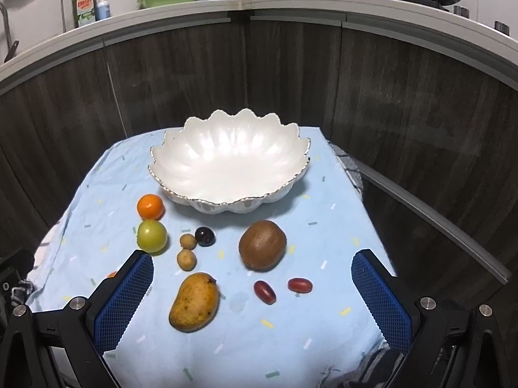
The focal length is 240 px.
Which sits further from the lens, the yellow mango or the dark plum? dark plum
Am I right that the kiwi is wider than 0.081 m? No.
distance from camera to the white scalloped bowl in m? 0.476
